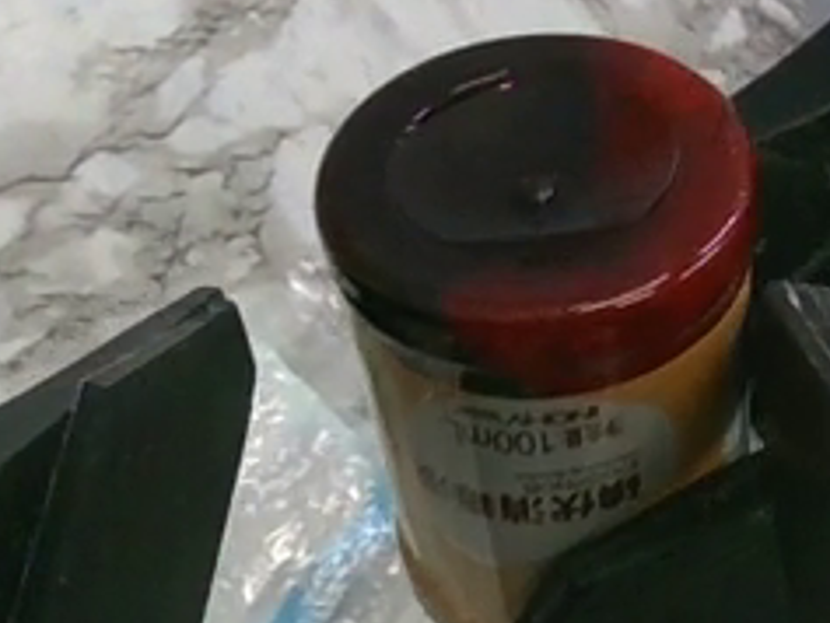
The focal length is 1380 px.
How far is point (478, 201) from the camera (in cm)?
13.4
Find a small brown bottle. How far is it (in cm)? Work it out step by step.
Location: (534, 197)
Edge pixels: (376, 393), (733, 393)
Span in pixels = 733 - 376 = 357 px
True span ≈ 3.7 cm
Distance = focal length * true span / span in pixels = 1380 * 3.7 / 357 = 14.3 cm
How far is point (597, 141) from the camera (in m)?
0.139
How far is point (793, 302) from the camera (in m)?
0.134
